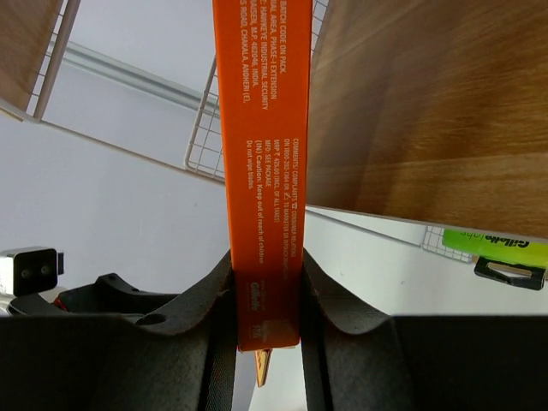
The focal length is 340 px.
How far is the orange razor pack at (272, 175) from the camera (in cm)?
10.1
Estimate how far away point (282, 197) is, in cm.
10.3
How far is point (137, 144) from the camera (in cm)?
64.5
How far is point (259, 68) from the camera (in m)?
0.088
